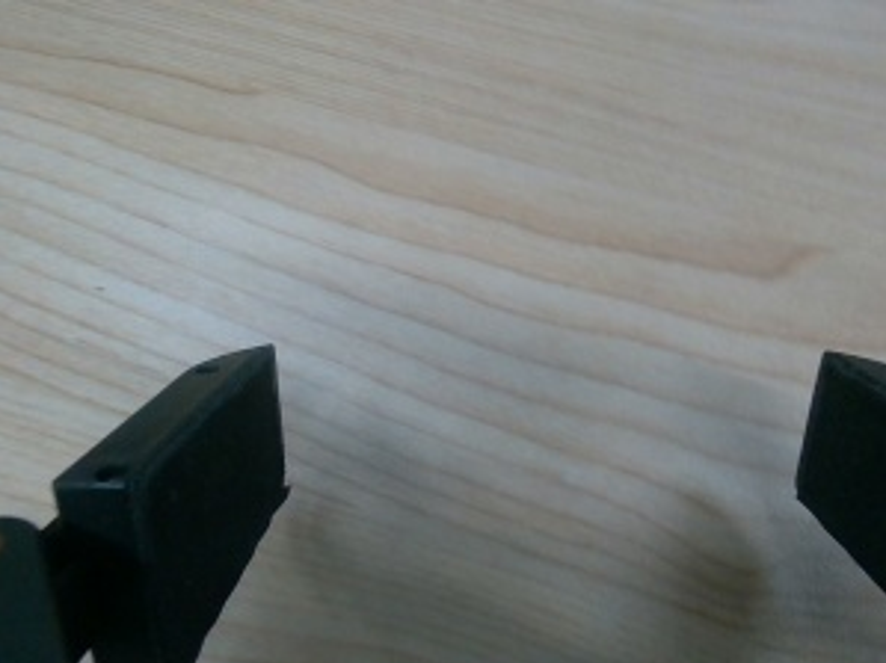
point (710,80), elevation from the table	0.0 centimetres
